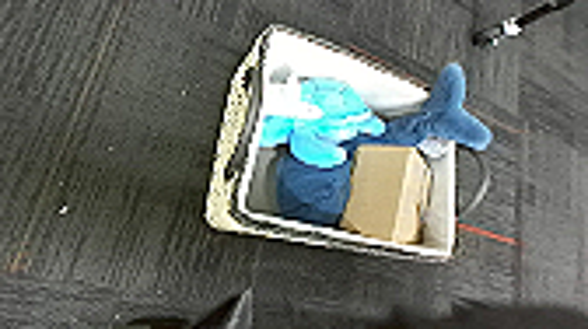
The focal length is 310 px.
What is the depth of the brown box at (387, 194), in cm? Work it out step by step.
Real size ≈ 12.6 cm
Edge pixels: (380, 236), (396, 149)
Apparent size = sqrt((396 - 380)^2 + (236 - 149)^2) = 88 px
Depth = focal length * real size / apparent size = 310 * 12.6 / 88 = 44.4 cm
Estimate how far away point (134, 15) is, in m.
0.521
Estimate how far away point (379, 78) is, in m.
0.515
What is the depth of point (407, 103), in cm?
56.5
